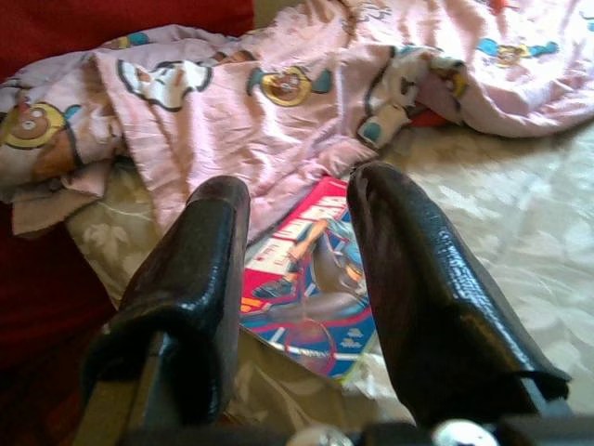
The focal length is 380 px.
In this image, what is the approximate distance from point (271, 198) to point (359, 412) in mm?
235

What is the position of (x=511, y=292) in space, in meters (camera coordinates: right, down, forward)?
(0.196, 0.067, 0.335)

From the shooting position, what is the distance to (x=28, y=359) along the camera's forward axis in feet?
2.710

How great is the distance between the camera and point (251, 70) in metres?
0.567

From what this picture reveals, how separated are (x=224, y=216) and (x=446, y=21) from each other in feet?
2.604

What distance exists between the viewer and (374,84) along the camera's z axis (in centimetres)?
50.3

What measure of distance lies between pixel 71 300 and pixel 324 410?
734 mm

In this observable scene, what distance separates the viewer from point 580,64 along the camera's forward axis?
550 millimetres

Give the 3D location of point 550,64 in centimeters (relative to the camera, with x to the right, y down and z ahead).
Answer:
(38.7, -23.4, 56.0)

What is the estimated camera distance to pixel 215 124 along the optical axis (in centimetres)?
51.2

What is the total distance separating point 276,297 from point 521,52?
1.865ft

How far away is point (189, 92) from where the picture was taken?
1.741 ft

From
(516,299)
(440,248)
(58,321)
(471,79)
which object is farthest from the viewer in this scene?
(58,321)

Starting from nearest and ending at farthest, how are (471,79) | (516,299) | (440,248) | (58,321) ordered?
(440,248) < (516,299) < (471,79) < (58,321)

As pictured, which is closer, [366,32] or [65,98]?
[65,98]

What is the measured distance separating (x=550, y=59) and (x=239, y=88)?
0.482 meters

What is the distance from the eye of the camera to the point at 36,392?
79.2cm

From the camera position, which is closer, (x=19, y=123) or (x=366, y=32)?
(x=19, y=123)

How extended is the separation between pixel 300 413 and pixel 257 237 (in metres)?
0.177

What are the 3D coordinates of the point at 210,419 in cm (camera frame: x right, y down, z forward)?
(-1.8, 4.1, 7.6)

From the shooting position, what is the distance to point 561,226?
0.379 meters

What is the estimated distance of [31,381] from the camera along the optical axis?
809 mm

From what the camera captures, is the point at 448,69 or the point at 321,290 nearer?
the point at 321,290
